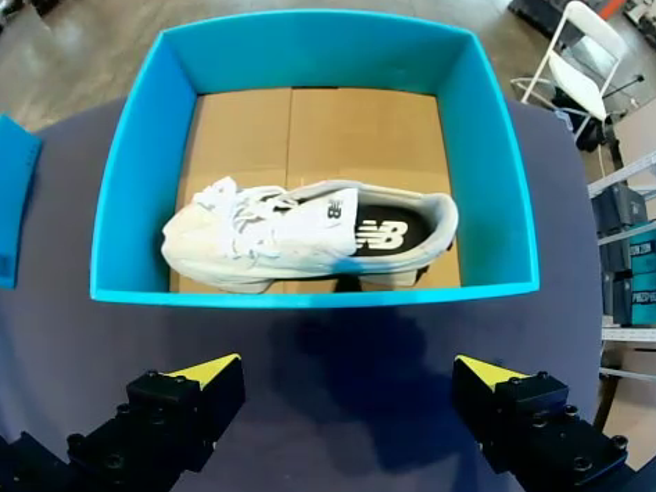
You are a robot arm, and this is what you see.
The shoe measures 78 millimeters across.
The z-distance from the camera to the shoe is 220 millimeters.
